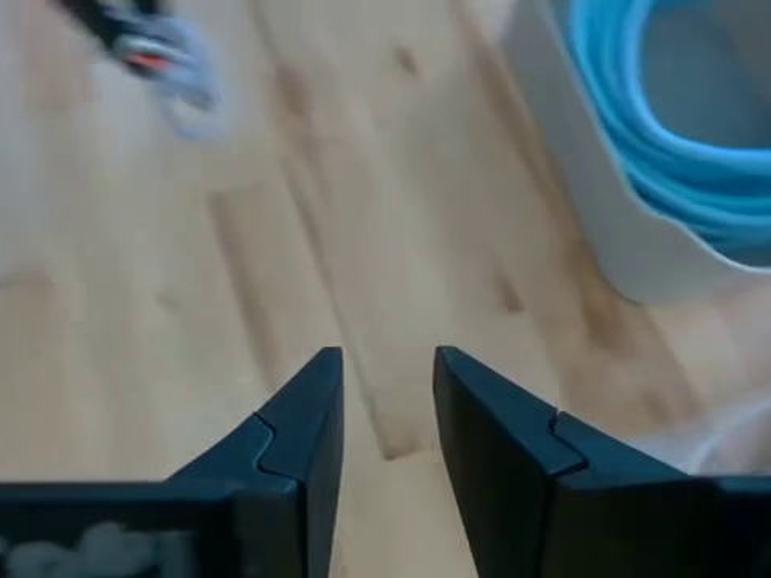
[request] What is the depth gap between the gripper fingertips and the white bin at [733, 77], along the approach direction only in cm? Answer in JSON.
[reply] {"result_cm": 20.8}
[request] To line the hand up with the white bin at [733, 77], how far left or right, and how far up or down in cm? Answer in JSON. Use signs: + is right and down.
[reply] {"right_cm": 19.7, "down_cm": -6.4}
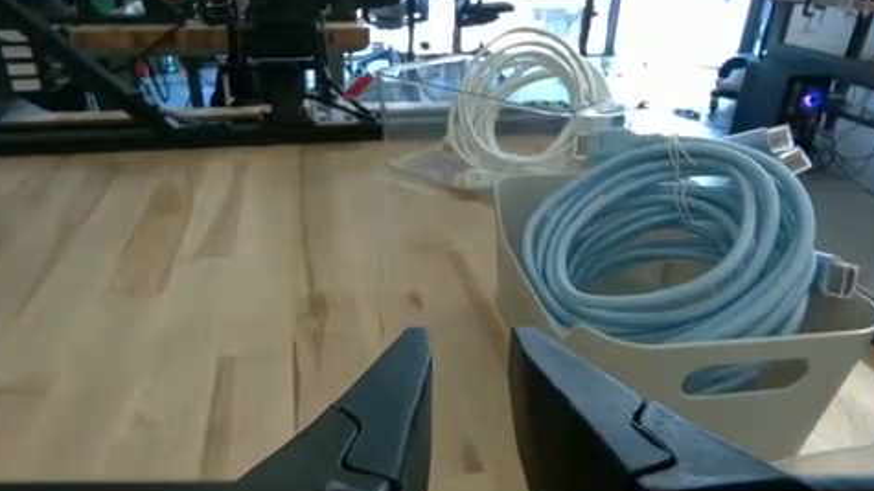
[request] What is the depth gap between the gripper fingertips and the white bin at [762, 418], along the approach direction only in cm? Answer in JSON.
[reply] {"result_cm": 12.8}
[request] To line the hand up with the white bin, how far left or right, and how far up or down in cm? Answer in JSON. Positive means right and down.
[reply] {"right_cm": 13.9, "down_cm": 10.4}
